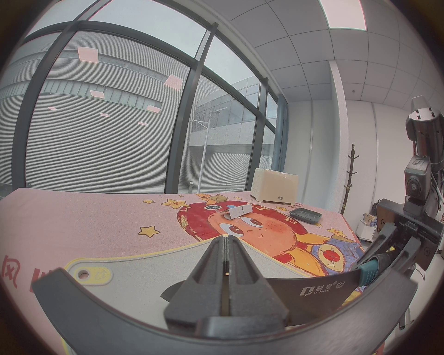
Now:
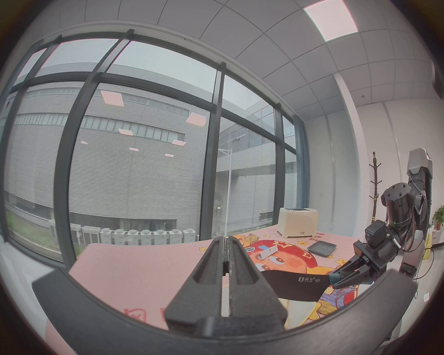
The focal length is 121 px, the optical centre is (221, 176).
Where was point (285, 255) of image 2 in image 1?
[263, 218]
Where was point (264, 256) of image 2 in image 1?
[233, 216]
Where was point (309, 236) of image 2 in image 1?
[288, 203]
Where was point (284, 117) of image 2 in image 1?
[269, 94]
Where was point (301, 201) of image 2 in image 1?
hidden
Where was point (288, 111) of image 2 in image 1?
[274, 89]
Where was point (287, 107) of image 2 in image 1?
[274, 83]
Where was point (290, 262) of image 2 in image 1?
[270, 226]
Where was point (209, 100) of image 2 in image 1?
[192, 56]
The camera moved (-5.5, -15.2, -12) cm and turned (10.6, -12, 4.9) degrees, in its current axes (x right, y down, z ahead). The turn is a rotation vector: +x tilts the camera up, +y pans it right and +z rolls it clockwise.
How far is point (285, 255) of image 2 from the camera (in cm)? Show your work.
Same point in image 1: (263, 218)
Lens distortion: too large to triangulate
Depth ≈ 40.0 cm
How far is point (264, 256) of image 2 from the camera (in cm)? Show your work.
Same point in image 1: (233, 216)
Lens distortion: too large to triangulate
Depth ≈ 39.2 cm
